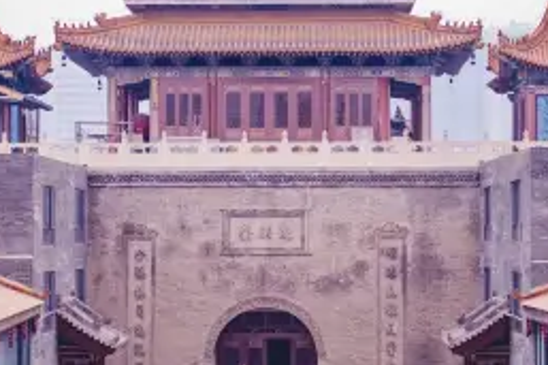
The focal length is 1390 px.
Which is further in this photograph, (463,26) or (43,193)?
(463,26)

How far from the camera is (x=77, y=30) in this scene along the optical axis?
3976cm

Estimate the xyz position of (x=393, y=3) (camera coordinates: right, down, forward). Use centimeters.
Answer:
(347, -521, 4059)

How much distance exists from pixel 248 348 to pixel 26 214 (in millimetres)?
9735

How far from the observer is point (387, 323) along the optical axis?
37385 millimetres

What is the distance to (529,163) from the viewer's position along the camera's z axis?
31.4 m

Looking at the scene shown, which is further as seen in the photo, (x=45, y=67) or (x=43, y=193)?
(x=45, y=67)

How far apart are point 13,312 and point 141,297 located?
11.9m

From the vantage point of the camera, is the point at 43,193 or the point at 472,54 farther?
the point at 472,54

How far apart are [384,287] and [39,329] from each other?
1016cm

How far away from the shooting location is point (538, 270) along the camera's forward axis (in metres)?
31.2

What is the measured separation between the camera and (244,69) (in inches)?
1574

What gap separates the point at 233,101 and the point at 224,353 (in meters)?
7.23

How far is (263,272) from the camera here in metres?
37.6

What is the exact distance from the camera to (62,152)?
37.7 meters

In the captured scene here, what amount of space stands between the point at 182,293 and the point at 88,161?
173 inches

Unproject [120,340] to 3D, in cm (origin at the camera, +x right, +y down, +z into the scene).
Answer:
(-389, 400, 3505)

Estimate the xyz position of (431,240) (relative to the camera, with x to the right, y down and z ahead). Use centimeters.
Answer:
(426, 156, 3754)

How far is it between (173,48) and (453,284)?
10.2 meters

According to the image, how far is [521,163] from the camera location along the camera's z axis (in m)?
32.2

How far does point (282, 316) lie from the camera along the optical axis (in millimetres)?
39078
